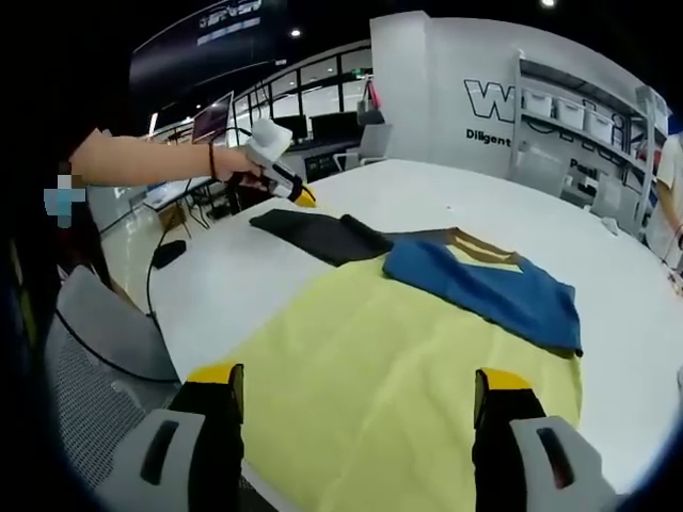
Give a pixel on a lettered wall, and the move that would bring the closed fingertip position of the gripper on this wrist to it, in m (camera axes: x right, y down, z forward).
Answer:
[502,100], offset (1.582, -1.854, 1.393)

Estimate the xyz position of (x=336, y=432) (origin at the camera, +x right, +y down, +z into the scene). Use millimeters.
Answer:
(-14, 130, 142)

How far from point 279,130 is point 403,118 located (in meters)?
2.520

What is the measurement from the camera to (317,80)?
3.007 metres

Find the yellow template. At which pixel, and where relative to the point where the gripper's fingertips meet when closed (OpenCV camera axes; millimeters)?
(363, 384), offset (-3, 46, 50)

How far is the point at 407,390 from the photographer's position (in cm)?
16.9

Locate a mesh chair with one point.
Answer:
[92, 363]

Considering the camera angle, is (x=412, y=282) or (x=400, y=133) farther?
(x=400, y=133)

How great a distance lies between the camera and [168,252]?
38.0 cm

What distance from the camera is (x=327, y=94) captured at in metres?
3.102

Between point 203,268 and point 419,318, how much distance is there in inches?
14.69

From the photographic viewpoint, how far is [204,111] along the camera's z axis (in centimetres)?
52.3

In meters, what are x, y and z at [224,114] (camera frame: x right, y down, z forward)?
(-0.379, -0.448, 0.465)

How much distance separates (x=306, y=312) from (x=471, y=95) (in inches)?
109.35

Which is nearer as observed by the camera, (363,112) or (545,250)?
(545,250)

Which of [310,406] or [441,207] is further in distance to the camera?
[441,207]

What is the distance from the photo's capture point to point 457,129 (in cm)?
201.6

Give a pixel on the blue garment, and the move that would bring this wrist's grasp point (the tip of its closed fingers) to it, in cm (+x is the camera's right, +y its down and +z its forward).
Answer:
[485, 288], offset (15.4, -2.9, 12.2)

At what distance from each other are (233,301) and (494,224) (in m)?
0.515

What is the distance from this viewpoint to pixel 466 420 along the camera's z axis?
136 mm

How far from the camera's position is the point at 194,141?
23.53 inches
